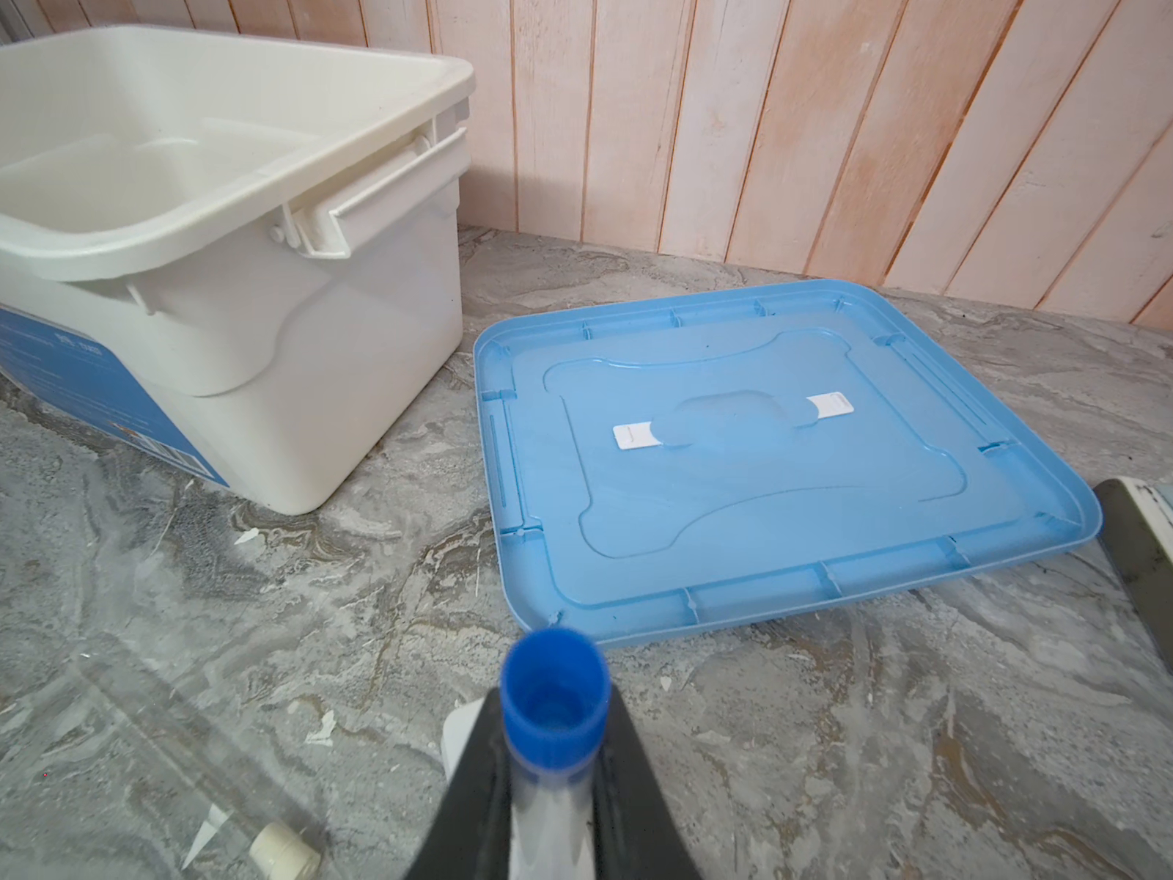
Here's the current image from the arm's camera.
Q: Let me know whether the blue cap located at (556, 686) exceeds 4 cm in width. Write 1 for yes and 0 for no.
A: 0
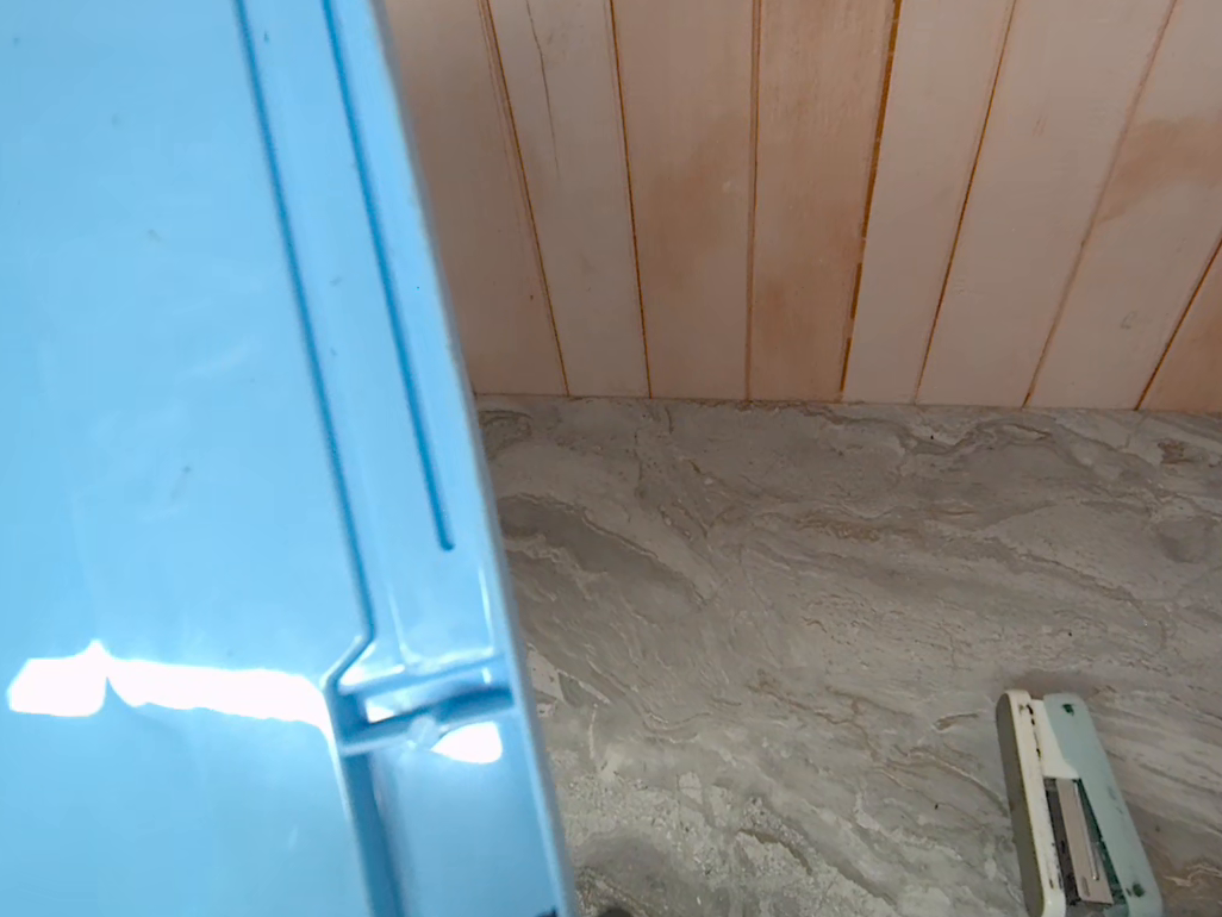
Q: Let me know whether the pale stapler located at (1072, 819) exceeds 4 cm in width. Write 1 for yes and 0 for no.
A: 1
